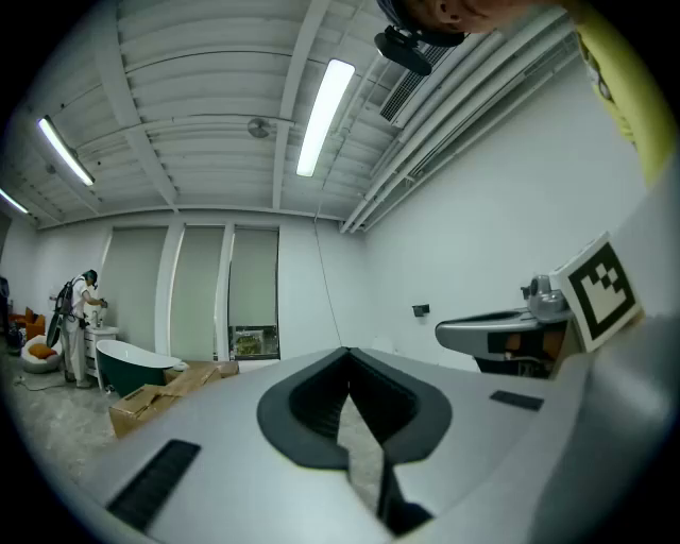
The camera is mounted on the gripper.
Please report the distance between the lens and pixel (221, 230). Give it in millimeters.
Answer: 2167 mm.
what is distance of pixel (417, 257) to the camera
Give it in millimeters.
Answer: 1882 mm.
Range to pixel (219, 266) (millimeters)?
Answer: 1963 mm.
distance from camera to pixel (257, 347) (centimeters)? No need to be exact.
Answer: 205 cm.
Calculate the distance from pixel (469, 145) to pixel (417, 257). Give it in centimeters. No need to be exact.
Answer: 141 cm.
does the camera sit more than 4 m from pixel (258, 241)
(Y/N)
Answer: N.
